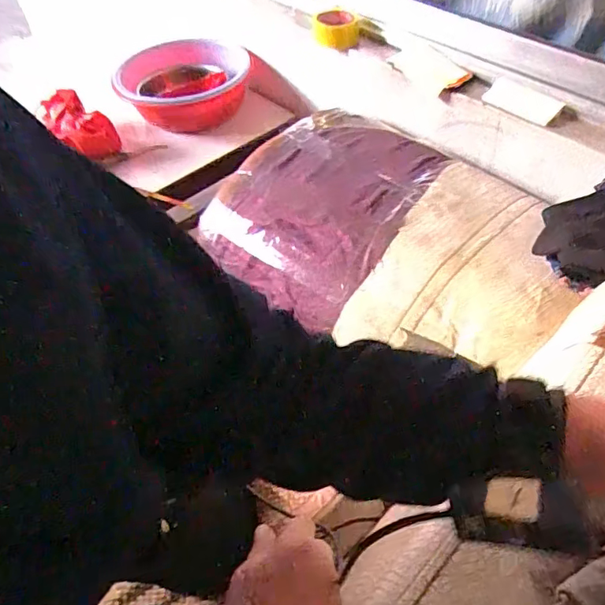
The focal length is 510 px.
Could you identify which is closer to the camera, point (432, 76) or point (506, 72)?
point (506, 72)

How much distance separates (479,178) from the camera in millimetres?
922

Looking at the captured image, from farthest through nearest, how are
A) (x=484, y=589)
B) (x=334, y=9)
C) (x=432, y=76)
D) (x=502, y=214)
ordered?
(x=334, y=9) > (x=432, y=76) > (x=502, y=214) > (x=484, y=589)

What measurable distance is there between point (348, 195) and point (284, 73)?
1.982ft

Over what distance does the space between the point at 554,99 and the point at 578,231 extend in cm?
34.8

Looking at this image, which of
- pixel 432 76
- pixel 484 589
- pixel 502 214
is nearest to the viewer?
pixel 484 589

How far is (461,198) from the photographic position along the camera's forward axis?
86.0cm

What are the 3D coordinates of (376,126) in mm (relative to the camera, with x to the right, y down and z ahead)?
(159, -376, 1057)

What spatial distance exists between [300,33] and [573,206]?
30.78 inches

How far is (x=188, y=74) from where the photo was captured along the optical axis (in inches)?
55.20

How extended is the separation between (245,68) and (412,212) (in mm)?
765

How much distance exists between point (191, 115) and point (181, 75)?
0.611 ft

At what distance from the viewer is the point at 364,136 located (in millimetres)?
1006

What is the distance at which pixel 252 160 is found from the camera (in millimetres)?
1040

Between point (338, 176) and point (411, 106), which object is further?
point (411, 106)

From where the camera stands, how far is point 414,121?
1179 mm

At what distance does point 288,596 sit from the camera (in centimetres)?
35.6

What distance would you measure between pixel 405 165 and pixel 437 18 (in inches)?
13.71

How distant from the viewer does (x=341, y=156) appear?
97.6 centimetres

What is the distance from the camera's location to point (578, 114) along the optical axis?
82.3 cm

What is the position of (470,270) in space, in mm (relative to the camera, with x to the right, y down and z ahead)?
(265, -53, 778)

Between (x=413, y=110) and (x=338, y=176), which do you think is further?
(x=413, y=110)

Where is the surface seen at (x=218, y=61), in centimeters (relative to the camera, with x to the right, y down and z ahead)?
(-22.2, -65.4, 138.5)
